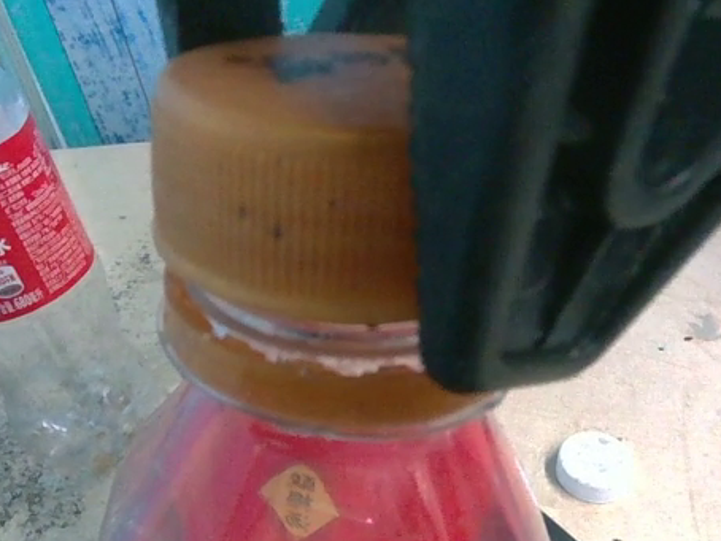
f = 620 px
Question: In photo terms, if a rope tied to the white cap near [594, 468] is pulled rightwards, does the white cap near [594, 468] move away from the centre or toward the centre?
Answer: away from the centre

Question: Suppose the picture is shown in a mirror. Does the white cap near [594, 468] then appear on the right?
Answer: no

